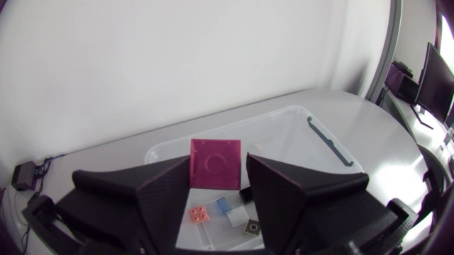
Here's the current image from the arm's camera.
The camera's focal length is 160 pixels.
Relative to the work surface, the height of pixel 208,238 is 0.0 centimeters.
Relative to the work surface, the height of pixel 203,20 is 30.3 centimeters.
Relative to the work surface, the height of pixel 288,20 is 30.3 centimeters.
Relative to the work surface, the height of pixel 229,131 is 17.4 centimeters.
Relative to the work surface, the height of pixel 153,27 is 30.6 centimeters.
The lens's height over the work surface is 34.6 centimeters.
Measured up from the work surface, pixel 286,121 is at 15.3 centimeters.
